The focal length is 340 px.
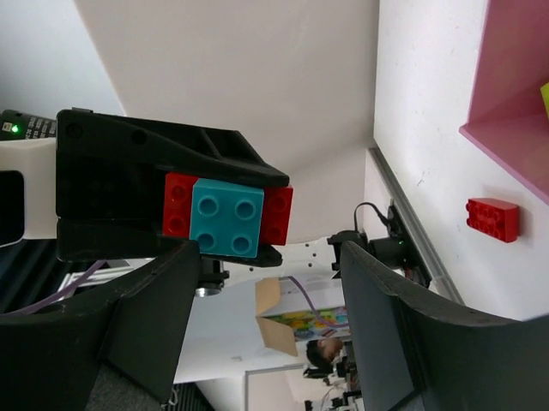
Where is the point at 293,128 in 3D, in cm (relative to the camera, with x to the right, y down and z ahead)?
(2.7, -17.2, 77.8)

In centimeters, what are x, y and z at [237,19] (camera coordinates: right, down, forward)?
(-8.3, -34.2, 62.1)

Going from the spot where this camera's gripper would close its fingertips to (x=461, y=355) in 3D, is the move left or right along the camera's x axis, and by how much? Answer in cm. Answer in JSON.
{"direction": "right", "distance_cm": 3.3}

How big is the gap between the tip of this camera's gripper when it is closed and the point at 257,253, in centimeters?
1.7

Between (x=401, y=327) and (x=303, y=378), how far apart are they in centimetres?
340.3

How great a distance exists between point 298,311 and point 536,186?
849 mm

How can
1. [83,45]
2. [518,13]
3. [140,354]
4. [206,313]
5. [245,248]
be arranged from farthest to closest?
[206,313], [83,45], [518,13], [245,248], [140,354]

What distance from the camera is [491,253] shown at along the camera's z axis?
35.9 cm

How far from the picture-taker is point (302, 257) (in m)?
0.57

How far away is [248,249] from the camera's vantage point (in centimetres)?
15.1

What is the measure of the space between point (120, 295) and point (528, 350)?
82mm

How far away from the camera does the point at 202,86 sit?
2.297 feet

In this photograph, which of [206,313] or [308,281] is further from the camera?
[206,313]

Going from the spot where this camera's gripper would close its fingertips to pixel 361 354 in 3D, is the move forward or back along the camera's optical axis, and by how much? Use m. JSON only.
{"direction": "back", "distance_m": 0.043}

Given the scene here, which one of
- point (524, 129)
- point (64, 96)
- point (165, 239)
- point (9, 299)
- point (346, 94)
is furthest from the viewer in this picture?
point (9, 299)

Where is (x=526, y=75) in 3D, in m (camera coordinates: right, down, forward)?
(0.164, -0.085, 0.223)

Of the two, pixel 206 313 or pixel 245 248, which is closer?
pixel 245 248

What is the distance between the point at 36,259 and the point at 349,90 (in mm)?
2817

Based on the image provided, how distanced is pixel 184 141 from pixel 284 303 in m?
0.84

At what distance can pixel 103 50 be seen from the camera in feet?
2.10

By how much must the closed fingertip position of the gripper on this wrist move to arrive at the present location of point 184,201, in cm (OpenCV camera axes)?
(-4.2, -2.0, 1.4)

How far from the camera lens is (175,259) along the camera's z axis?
0.12 m

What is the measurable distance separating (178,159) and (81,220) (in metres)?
0.07

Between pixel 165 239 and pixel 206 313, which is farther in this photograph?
pixel 206 313

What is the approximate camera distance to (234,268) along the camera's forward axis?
543 mm

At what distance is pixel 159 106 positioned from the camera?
722 mm

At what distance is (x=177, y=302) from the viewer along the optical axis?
0.12 m
